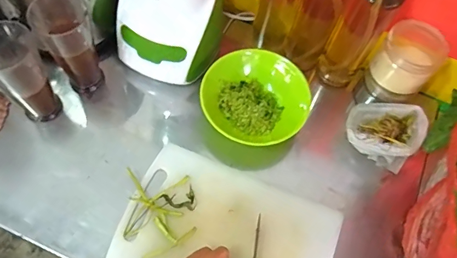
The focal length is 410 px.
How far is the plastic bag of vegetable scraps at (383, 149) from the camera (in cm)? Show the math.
Edges: (345, 126), (428, 126)
Actual size ≈ 13.4 cm
Size in the image = 428 - 345 = 83 px
Depth = focal length · actual size / size in the image = 410 · 13.4 / 83 = 66.2 cm
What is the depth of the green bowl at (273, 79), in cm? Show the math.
Edges: (199, 97), (311, 97)
Actual size ≈ 18.1 cm
Size in the image = 311 - 199 = 112 px
Depth = focal length · actual size / size in the image = 410 · 18.1 / 112 = 66.3 cm
